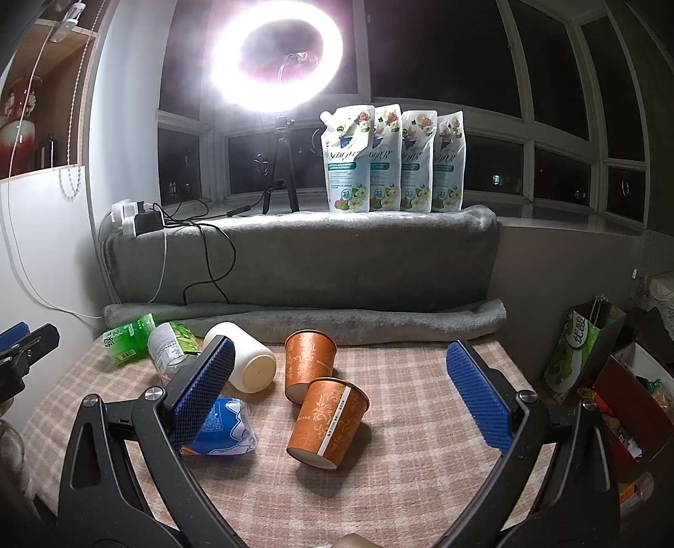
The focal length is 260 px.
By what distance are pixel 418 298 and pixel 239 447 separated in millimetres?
361

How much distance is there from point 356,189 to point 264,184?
0.179 metres

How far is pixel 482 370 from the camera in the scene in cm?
8.1

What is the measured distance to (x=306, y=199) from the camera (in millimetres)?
1133

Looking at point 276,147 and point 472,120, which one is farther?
point 472,120

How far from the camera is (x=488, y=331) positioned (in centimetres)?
37.5

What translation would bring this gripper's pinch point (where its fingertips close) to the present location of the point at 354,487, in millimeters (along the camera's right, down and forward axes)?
(14, 174, 51)

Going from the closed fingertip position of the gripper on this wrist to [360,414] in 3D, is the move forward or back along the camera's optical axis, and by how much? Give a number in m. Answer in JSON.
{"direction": "forward", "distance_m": 0.109}

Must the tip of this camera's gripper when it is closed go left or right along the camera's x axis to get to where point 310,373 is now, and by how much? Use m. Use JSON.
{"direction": "left", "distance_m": 0.034}

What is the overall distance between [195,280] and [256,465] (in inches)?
13.68

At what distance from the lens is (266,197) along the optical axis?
1.630 ft

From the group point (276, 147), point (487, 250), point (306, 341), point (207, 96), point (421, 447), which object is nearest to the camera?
point (421, 447)

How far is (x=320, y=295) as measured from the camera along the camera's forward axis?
438 millimetres

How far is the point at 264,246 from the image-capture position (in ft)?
1.354

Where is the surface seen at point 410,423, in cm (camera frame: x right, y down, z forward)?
(8.4, 18.3, 25.6)

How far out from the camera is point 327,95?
967 millimetres

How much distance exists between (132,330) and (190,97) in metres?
1.030

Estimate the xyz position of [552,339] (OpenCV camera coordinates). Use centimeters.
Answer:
(54.2, 18.4, 47.3)

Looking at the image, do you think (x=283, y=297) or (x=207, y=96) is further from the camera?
(x=207, y=96)

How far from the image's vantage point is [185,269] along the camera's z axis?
430 mm

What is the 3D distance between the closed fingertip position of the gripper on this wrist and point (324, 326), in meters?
0.285

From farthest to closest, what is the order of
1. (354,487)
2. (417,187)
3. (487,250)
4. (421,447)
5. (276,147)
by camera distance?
(417,187), (276,147), (487,250), (421,447), (354,487)

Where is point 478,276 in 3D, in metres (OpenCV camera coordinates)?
(0.252, 0.018, 0.423)

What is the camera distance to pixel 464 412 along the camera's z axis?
256 mm

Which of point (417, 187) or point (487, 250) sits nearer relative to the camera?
point (487, 250)

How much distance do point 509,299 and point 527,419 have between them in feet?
1.573

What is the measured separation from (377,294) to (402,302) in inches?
1.92
